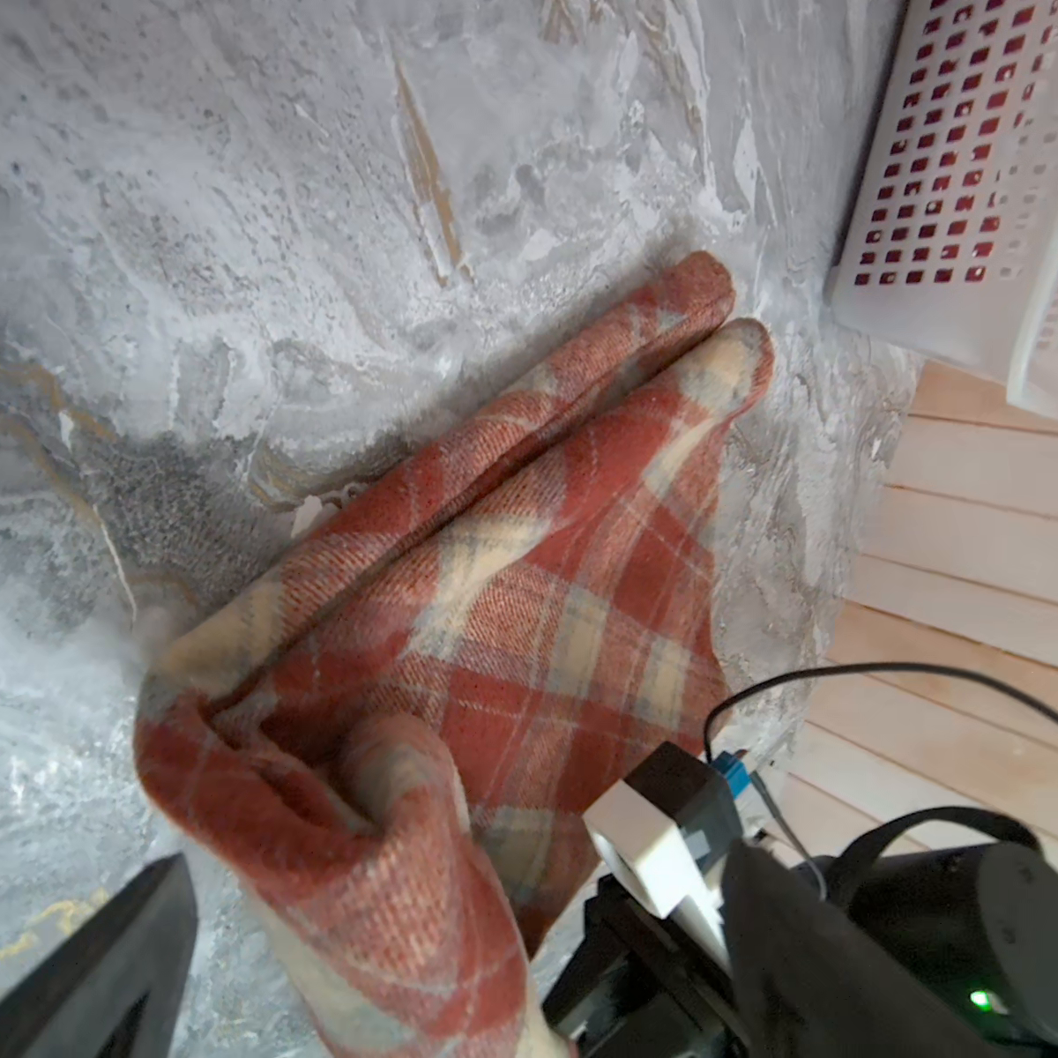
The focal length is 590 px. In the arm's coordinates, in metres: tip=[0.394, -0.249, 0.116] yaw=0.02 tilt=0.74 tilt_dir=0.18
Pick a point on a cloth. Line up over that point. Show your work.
Cloth: pixel (421, 674)
Where the gripper would land: (238, 659)
Error right in the picture ≈ 0.060 m
Error up in the picture ≈ -0.030 m
Picture right, in the arm's axes = (cos(yaw), sin(yaw)) = (cos(0.02), sin(0.02)) = (1.000, 0.020)
Picture up, in the arm's axes = (-sin(yaw), cos(yaw)) = (-0.020, 1.000)
Move = error right * picture right + error up * picture up = 0.060 * (1.000, 0.020) + (-0.030) * (-0.020, 1.000) = (0.061, -0.029) m
Goal = tip + move = (0.394, -0.249) + (0.061, -0.029) = (0.455, -0.278) m
Length of the move = sqrt(0.061^2 + (-0.029)^2) = 0.068 m
Already lined up (within 0.02 m)? 0.068 >= 0.02, so no
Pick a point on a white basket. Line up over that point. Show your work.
White basket: pixel (1039, 97)
Where the gripper would land: (238, 659)
Error right in the picture ≈ 0.351 m
Error up in the picture ≈ 0.159 m
Picture right, in the arm's axes = (cos(yaw), sin(yaw)) = (cos(0.02), sin(0.02)) = (1.000, 0.020)
Picture up, in the arm's axes = (-sin(yaw), cos(yaw)) = (-0.020, 1.000)
Move = error right * picture right + error up * picture up = 0.351 * (1.000, 0.020) + 0.159 * (-0.020, 1.000) = (0.348, 0.166) m
Goal = tip + move = (0.394, -0.249) + (0.348, 0.166) = (0.742, -0.083) m
Length of the move = sqrt(0.348^2 + 0.166^2) = 0.386 m
Already lined up (within 0.02 m)? 0.386 >= 0.02, so no
